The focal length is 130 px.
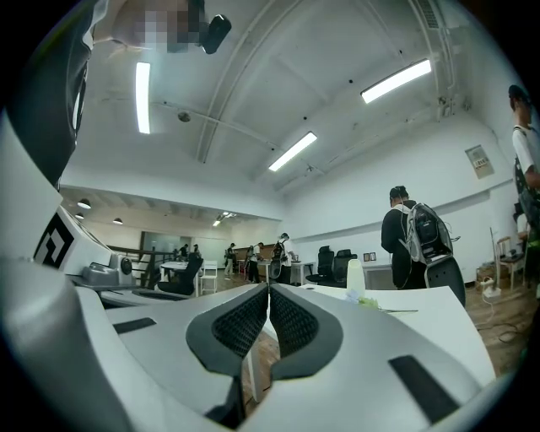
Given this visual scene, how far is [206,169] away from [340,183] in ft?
11.251

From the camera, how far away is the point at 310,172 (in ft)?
10.626

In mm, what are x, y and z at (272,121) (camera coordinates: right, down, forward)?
(44, -1911, 2141)

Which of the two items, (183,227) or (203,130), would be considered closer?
(203,130)

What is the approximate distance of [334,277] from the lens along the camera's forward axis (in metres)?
2.291

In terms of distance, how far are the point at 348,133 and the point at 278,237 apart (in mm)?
3651

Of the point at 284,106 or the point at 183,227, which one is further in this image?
the point at 183,227

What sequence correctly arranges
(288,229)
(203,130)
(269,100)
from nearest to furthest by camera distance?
(269,100), (203,130), (288,229)

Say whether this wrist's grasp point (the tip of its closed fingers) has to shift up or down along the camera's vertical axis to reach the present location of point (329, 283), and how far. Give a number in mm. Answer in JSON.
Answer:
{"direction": "down", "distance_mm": 1179}

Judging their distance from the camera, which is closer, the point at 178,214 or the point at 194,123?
the point at 194,123

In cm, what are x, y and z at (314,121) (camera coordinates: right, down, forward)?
(85.6, -189.6, 202.5)

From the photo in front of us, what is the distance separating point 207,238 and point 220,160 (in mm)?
3551

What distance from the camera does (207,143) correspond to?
250.6cm

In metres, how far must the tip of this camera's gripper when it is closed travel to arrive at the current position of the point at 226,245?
5.990

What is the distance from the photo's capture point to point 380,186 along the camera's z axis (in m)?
2.050

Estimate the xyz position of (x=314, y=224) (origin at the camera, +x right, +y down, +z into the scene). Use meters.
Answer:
(1.208, 0.129, 3.355)

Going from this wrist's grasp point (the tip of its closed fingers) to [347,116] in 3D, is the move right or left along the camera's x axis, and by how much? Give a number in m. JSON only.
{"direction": "right", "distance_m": 1.456}

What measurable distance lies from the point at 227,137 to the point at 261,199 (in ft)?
6.322

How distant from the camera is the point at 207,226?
5387mm

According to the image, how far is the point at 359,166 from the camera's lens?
2.425 m

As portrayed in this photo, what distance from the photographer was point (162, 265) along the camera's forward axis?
6.579ft

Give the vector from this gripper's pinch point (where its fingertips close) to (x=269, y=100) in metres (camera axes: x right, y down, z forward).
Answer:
(0.002, -2.092, 1.616)

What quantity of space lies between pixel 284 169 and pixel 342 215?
1962mm

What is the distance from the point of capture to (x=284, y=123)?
7.098 feet

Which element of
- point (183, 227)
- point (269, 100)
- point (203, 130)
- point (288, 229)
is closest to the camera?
point (269, 100)

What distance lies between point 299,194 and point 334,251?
2000mm

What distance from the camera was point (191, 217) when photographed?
5.346 m
